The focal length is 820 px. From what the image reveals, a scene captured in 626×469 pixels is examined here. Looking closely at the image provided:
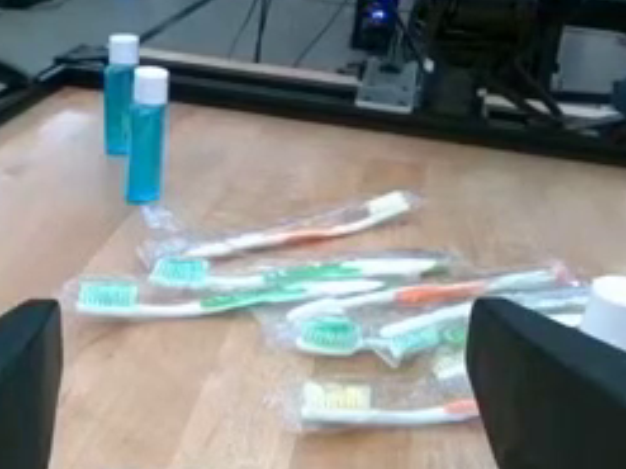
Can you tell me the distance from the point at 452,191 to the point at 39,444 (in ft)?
1.891

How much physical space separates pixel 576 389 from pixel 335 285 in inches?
15.87

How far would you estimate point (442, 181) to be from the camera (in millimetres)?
664

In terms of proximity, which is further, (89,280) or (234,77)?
(234,77)

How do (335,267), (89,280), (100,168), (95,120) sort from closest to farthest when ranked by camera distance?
1. (89,280)
2. (335,267)
3. (100,168)
4. (95,120)

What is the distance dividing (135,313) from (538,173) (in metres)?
0.401

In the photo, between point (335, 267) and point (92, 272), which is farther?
point (335, 267)

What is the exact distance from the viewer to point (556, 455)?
0.299ft

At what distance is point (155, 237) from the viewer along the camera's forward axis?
1.692ft

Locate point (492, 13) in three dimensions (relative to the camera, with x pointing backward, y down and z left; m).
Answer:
(-0.702, -0.184, -0.147)

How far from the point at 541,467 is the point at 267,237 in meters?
0.434

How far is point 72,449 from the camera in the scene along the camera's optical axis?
0.337m

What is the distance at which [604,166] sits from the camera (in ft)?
2.422

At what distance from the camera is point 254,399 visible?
1.262 feet

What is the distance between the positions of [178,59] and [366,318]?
0.480 m

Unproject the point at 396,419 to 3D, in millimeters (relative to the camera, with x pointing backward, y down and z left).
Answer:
(-383, 82, -35)

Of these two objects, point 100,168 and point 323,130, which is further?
point 323,130

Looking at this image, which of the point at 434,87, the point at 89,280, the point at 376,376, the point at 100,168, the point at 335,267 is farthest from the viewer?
the point at 434,87

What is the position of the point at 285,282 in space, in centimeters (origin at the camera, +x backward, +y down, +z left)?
(-48.4, 2.8, 1.8)

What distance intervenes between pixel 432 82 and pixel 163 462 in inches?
20.14

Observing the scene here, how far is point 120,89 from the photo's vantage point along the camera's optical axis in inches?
23.95

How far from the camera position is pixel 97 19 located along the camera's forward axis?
4751mm

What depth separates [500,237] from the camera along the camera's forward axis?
1.908ft
